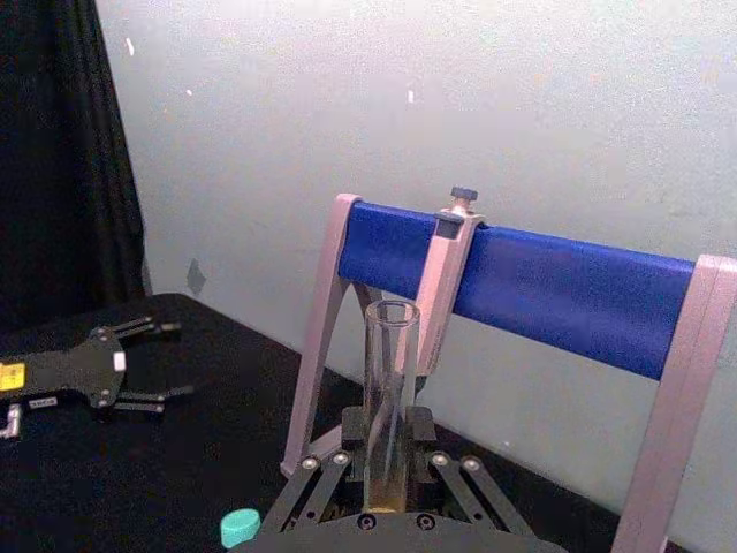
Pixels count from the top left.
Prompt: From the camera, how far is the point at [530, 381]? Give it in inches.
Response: Close to 18 inches.

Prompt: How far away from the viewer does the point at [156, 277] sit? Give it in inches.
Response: 38 inches, roughly.

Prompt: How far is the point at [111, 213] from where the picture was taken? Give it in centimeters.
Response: Its depth is about 92 centimeters.

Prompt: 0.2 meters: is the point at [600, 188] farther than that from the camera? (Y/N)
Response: Y

